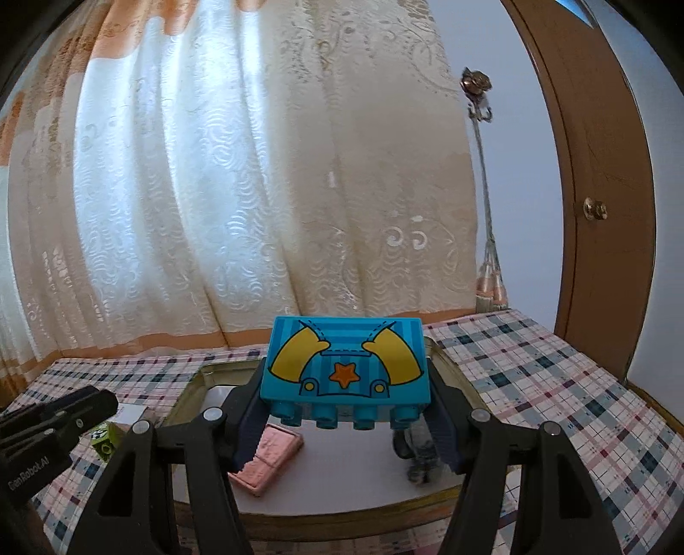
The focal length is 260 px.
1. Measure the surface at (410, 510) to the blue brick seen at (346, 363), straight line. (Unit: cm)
11.2
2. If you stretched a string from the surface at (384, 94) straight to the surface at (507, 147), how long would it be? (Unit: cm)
30.1
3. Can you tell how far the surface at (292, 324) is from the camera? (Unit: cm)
10.9
